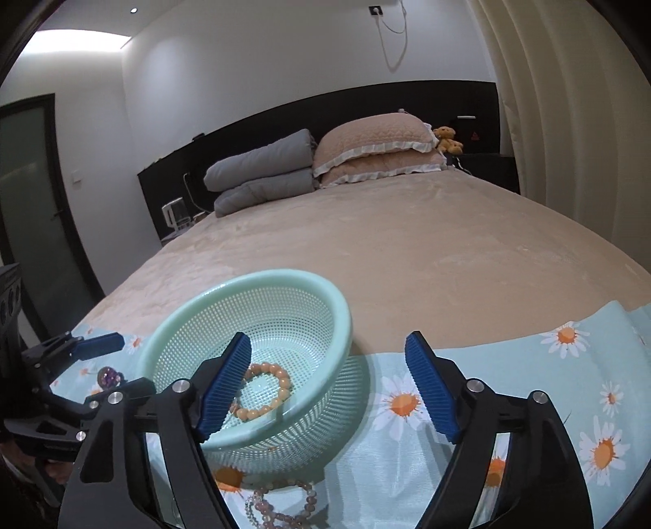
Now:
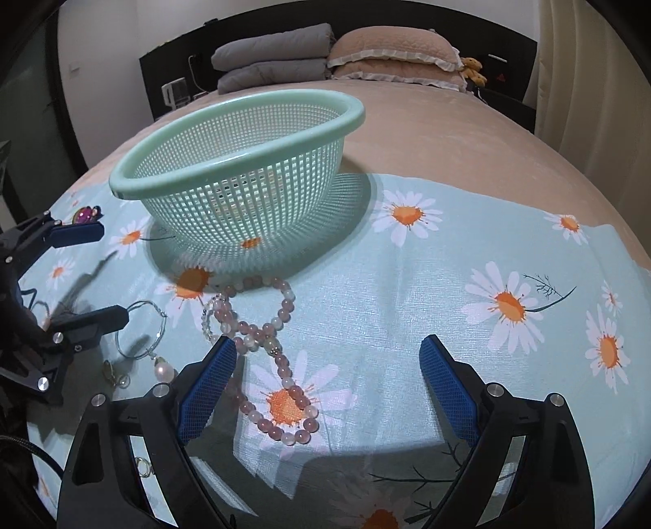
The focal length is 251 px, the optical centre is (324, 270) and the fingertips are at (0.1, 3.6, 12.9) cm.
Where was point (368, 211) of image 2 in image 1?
[368, 407]
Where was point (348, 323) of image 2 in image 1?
[360, 510]
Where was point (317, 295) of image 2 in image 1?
[334, 490]
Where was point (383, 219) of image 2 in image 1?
[383, 414]
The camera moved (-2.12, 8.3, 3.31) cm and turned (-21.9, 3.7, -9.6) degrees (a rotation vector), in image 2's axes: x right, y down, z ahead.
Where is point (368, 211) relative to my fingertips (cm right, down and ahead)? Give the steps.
Same point in image 1: (368, 407)
Lens distortion: too large to triangulate
Depth by eye ≈ 17.8 cm
Right of the camera = (x − centre x) × depth / focal length = (368 − 324) × 17.8 / 251 = 3.1 cm
Down from the camera = (y − centre y) × depth / focal length = (211 − 270) × 17.8 / 251 = -4.2 cm
From the fingertips = (right, down, depth) − fingertips = (3.1, -4.2, 17.8) − (0.1, 3.6, 12.9) = (3.0, -7.8, 4.9) cm
Would closing now pinch that exact spot? no
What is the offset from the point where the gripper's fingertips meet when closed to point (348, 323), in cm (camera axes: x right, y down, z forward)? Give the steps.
Same point in image 1: (360, 510)
Lens distortion: too large to triangulate
Depth by eye ≈ 12.5 cm
Right of the camera = (x − centre x) × depth / focal length = (348 − 324) × 12.5 / 251 = 1.2 cm
Down from the camera = (y − centre y) × depth / focal length = (323 − 270) × 12.5 / 251 = 2.6 cm
From the fingertips = (right, down, depth) − fingertips = (1.2, 2.6, 12.5) − (0.1, 3.6, 12.9) = (1.1, -1.0, -0.4) cm
Would closing now pinch that exact spot? maybe
